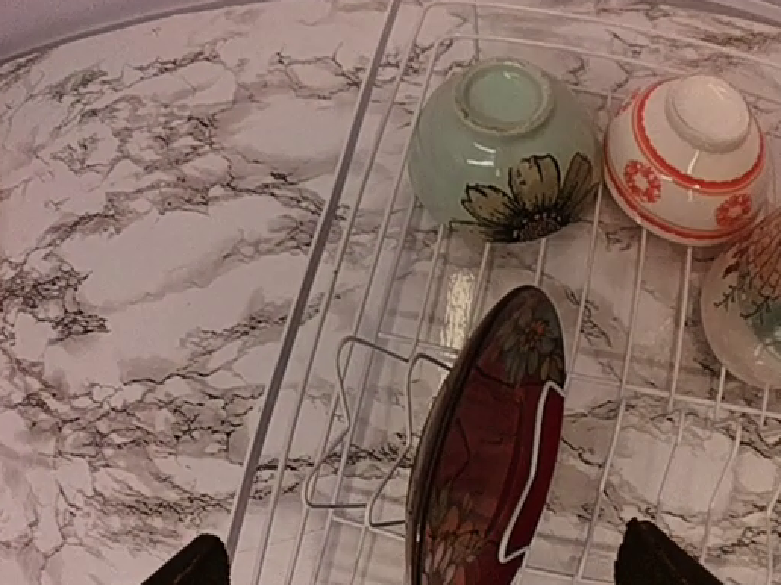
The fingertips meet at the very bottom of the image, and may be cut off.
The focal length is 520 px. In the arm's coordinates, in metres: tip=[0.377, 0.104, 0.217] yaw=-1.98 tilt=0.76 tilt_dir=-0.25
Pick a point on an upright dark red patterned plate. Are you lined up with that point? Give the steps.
Upright dark red patterned plate: pixel (487, 464)
Going straight down, the gripper lands at: (451, 520)
Gap right in the image ≈ 0.012 m
Gap up in the image ≈ 0.018 m
Image right, in the arm's axes = (cos(yaw), sin(yaw)) = (cos(-1.98), sin(-1.98)) = (-0.398, -0.917)
Image up, in the arm's axes = (-sin(yaw), cos(yaw)) = (0.917, -0.398)
Move = gap right * image right + gap up * image up = 0.012 * (-0.398, -0.917) + 0.018 * (0.917, -0.398) = (0.012, -0.018) m
Goal = tip + move = (0.377, 0.104) + (0.012, -0.018) = (0.389, 0.086) m
Length of the move = sqrt(0.012^2 + (-0.018)^2) = 0.022 m
Lined up (within 0.02 m)? 0.022 >= 0.02, so no
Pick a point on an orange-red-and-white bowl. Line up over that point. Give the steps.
Orange-red-and-white bowl: pixel (687, 158)
Going straight down, the gripper lands at: (451, 520)
Gap right in the image ≈ 0.128 m
Gap up in the image ≈ 0.165 m
Image right, in the arm's axes = (cos(yaw), sin(yaw)) = (cos(-1.98), sin(-1.98)) = (-0.398, -0.917)
Image up, in the arm's axes = (-sin(yaw), cos(yaw)) = (0.917, -0.398)
Move = gap right * image right + gap up * image up = 0.128 * (-0.398, -0.917) + 0.165 * (0.917, -0.398) = (0.100, -0.183) m
Goal = tip + move = (0.377, 0.104) + (0.100, -0.183) = (0.477, -0.079) m
Length of the move = sqrt(0.100^2 + (-0.183)^2) = 0.209 m
Lined up to begin with (within 0.02 m)? 0.209 >= 0.02, so no
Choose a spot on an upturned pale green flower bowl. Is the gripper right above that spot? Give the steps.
Upturned pale green flower bowl: pixel (502, 153)
Going straight down, the gripper lands at: (451, 520)
Gap right in the image ≈ 0.028 m
Gap up in the image ≈ 0.168 m
Image right, in the arm's axes = (cos(yaw), sin(yaw)) = (cos(-1.98), sin(-1.98)) = (-0.398, -0.917)
Image up, in the arm's axes = (-sin(yaw), cos(yaw)) = (0.917, -0.398)
Move = gap right * image right + gap up * image up = 0.028 * (-0.398, -0.917) + 0.168 * (0.917, -0.398) = (0.143, -0.093) m
Goal = tip + move = (0.377, 0.104) + (0.143, -0.093) = (0.520, 0.011) m
Length of the move = sqrt(0.143^2 + (-0.093)^2) = 0.171 m
Lined up (within 0.02 m)? 0.171 >= 0.02, so no
